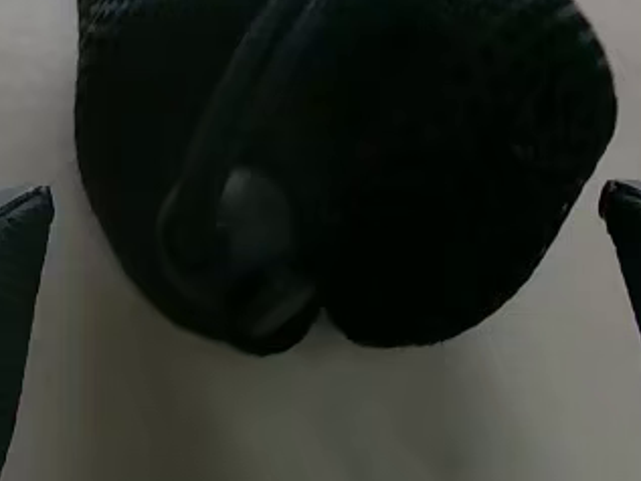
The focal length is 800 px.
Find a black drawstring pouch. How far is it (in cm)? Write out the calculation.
Position in the image: (419, 170)
Edges: (80, 64), (592, 33)
Apparent span = sqrt((592 - 80)^2 + (64 - 33)^2) = 513 px
Real span ≈ 7.1 cm
Depth = focal length * real span / apparent span = 800 * 7.1 / 513 = 11.1 cm
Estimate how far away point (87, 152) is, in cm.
11.9
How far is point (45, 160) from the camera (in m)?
0.14
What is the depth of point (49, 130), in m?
0.14
